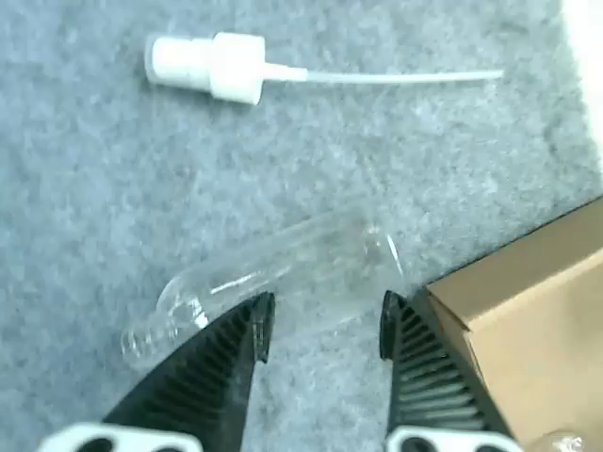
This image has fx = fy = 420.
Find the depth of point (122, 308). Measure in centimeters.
around 18.5 cm
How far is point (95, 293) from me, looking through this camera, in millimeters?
around 183 mm
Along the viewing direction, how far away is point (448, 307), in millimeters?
around 166 mm
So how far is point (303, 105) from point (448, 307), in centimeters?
around 9.9 cm
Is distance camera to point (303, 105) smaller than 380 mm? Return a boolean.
true
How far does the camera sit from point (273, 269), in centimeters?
around 18.6 cm
